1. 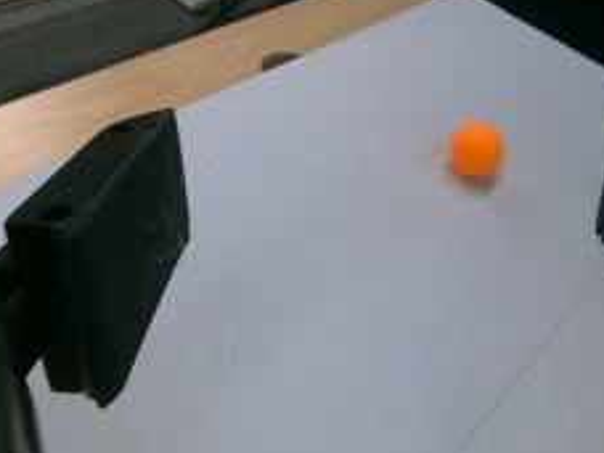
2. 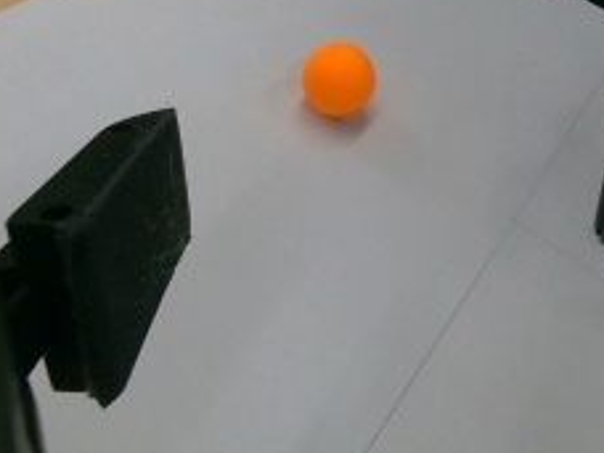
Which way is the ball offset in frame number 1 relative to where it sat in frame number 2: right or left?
right

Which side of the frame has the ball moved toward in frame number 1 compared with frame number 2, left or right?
right

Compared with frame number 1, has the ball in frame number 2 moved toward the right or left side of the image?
left

